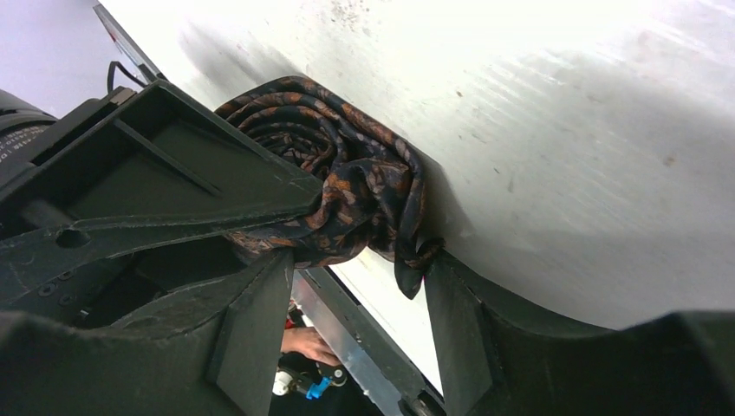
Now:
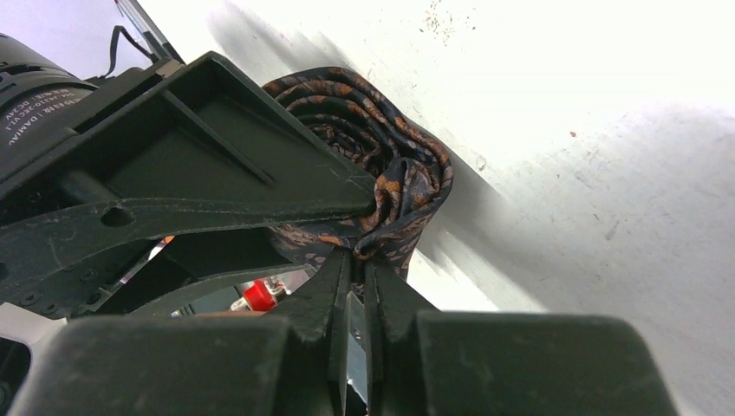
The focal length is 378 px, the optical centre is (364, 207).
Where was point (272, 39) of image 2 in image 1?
[233, 52]
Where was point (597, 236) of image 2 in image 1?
[502, 190]
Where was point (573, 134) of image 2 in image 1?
[459, 94]
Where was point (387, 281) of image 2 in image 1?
on the gripper
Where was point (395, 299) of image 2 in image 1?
on the gripper
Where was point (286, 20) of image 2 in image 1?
[238, 31]
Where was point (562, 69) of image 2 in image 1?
[436, 34]
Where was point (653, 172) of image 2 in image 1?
[523, 117]
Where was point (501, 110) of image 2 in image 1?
[405, 83]
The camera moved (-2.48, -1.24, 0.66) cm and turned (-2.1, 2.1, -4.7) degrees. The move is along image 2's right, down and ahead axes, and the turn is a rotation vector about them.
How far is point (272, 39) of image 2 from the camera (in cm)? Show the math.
In image 1: (233, 52)
Lens distortion: small
Without the rotation = (233, 52) rotated by (2.1, -2.1, 4.7) degrees = (229, 22)
Parallax in x = 229 − 272 = -43 px
Pixels from centre = 229 − 364 = -135 px
Depth = (focal length × move right − pixels from centre × move ahead) ÷ parallax = (378 × (-2.48) − (-135) × 0.66) ÷ (-43) = (-937.44 − (-89.1)) ÷ (-43) = -848.34 ÷ (-43) = 19.7 cm
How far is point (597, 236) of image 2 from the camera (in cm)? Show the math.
In image 1: (502, 190)
Lens distortion: small
Without the rotation = (502, 190) rotated by (2.1, -2.1, 4.7) degrees = (488, 187)
Parallax in x = 488 − 597 = -109 px
Pixels from centre = 488 − 364 = 124 px
Depth = (focal length × move right − pixels from centre × move ahead) ÷ parallax = (378 × (-2.48) − 124 × 0.66) ÷ (-109) = (-937.44 − 81.84) ÷ (-109) = -1019.28 ÷ (-109) = 9.4 cm
